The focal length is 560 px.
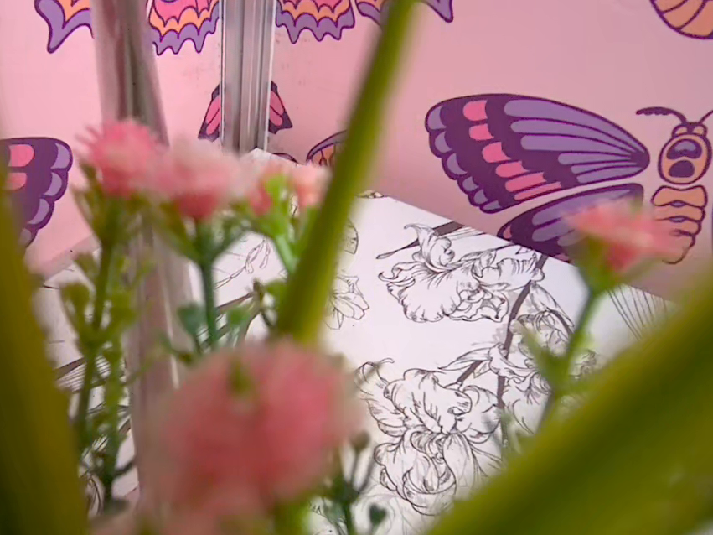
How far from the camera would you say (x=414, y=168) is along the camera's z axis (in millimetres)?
494

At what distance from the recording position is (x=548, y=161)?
45.4 centimetres

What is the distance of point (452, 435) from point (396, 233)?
0.602ft

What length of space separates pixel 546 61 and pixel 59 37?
1.043 ft

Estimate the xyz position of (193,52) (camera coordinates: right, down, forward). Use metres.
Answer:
(-0.138, -0.167, 0.468)

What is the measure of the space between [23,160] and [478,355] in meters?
0.313

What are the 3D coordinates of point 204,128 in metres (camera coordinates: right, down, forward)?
(-0.141, -0.119, 0.514)

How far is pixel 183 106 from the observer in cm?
47.4

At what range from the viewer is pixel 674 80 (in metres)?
0.405

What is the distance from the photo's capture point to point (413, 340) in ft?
1.209

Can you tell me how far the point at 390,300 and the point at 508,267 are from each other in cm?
10.0

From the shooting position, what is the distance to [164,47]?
17.08 inches

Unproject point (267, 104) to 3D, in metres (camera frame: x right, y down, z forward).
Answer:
(-0.086, -0.141, 0.536)

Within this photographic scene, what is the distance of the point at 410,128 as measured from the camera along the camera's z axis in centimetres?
48.2

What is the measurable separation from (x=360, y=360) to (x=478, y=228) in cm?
19.3

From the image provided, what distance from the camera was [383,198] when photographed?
0.503 m

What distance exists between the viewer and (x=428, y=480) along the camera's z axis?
288 mm
